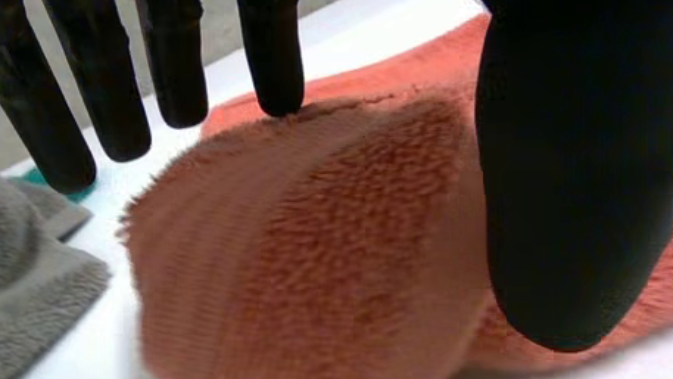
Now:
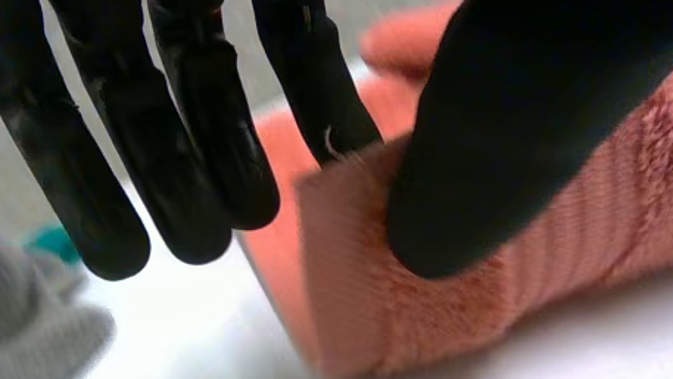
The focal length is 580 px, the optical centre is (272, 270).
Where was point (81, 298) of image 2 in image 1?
[83, 240]
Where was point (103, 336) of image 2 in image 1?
[99, 288]
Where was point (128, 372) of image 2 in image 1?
[118, 331]
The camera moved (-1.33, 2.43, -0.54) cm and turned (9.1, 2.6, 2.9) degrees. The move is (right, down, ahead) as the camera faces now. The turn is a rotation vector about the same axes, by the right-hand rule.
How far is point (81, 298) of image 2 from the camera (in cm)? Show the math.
In image 1: (83, 240)
Lens distortion: small
Corrected for the turn = (83, 240) rotated by (-9.1, -2.6, -2.9) degrees = (53, 343)
Shift in y = 343 - 298 = 45 px
Pixels from centre = 343 - 270 = 73 px
Depth = (focal length * move down - pixels from centre * move ahead) / shift = (580 * 2.43 - 73 * (-0.54)) / 45 = (1409.4 - (-39.42)) / 45 = 1448.82 / 45 = 32.2 cm
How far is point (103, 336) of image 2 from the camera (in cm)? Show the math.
In image 1: (99, 288)
Lens distortion: small
Corrected for the turn = (99, 288) rotated by (-9.1, -2.6, -2.9) degrees = (70, 392)
Shift in y = 392 - 336 = 56 px
Pixels from centre = 392 - 270 = 122 px
Depth = (focal length * move down - pixels from centre * move ahead) / shift = (580 * 2.43 - 122 * (-0.54)) / 56 = (1409.4 - (-65.88)) / 56 = 1475.28 / 56 = 26.3 cm
